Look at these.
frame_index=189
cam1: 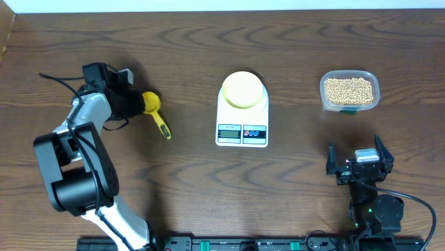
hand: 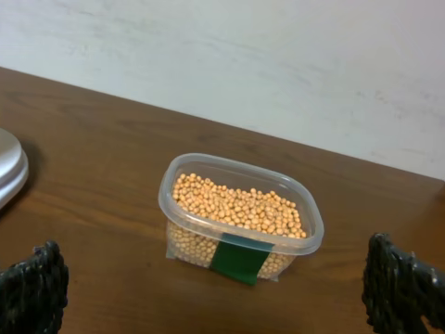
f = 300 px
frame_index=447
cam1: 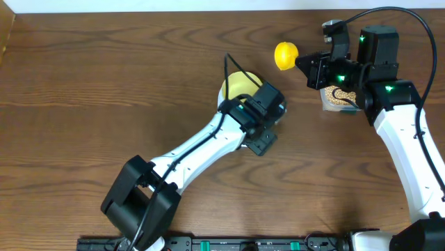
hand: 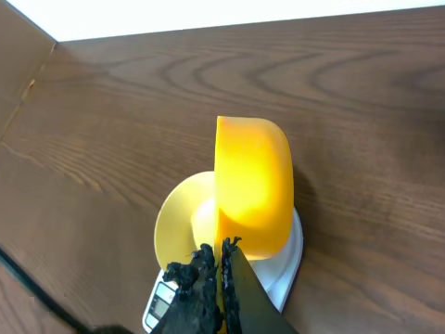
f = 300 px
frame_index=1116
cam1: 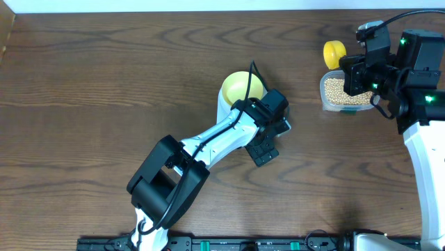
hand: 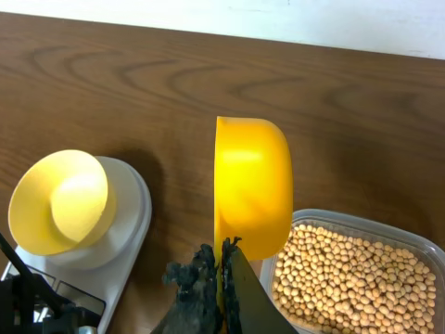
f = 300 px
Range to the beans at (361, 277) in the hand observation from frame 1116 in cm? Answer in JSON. {"answer_cm": 28.5}
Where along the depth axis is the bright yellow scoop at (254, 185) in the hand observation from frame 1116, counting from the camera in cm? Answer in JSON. {"answer_cm": 10.3}
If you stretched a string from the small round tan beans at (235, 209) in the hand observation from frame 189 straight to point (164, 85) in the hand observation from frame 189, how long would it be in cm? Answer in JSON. {"answer_cm": 36.7}
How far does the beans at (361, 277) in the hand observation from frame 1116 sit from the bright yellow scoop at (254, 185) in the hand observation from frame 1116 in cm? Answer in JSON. {"answer_cm": 23.7}
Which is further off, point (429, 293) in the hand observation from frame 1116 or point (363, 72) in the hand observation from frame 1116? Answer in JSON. {"answer": "point (363, 72) in the hand observation from frame 1116"}
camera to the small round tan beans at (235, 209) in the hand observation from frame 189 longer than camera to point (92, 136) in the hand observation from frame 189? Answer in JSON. {"answer": false}
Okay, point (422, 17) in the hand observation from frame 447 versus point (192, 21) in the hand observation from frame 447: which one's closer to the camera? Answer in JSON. {"answer": "point (422, 17) in the hand observation from frame 447"}
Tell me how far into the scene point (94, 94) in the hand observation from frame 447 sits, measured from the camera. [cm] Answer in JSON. {"answer_cm": 65.3}
